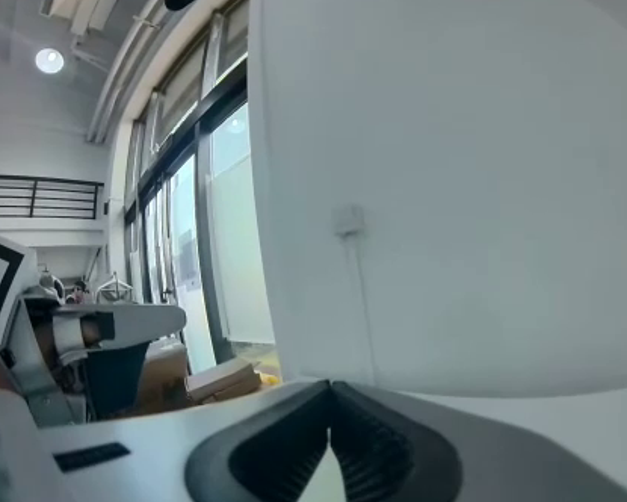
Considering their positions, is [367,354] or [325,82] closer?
[367,354]

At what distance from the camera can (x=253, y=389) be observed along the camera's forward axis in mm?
757

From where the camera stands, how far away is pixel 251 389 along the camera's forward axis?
75.4 centimetres

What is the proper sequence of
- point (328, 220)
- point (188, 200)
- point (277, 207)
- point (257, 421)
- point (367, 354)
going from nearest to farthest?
1. point (257, 421)
2. point (367, 354)
3. point (328, 220)
4. point (277, 207)
5. point (188, 200)

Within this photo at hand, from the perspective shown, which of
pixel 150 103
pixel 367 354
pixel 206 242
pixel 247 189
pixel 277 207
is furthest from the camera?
pixel 150 103

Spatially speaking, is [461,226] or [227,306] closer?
[461,226]

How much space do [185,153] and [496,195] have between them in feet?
8.40

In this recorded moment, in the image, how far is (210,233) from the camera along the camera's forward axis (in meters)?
1.74

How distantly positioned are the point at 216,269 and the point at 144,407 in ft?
3.73

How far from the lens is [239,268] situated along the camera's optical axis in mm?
1527

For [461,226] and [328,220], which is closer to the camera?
[461,226]

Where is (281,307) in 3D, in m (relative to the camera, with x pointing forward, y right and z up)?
(0.801, -0.116, -0.204)

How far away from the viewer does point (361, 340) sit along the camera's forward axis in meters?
0.64

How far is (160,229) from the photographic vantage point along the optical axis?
231.0cm

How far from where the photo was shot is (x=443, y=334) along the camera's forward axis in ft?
1.65

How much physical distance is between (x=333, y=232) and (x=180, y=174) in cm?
217.4

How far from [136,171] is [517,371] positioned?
481.7 centimetres

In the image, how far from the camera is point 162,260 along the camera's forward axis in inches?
88.59

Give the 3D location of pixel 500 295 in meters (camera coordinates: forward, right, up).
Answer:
(0.426, 0.442, -0.101)

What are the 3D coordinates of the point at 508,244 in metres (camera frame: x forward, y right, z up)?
(0.422, 0.456, 0.023)

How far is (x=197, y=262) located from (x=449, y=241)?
1886 mm

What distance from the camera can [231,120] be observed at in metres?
1.70

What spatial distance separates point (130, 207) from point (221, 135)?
8.393ft
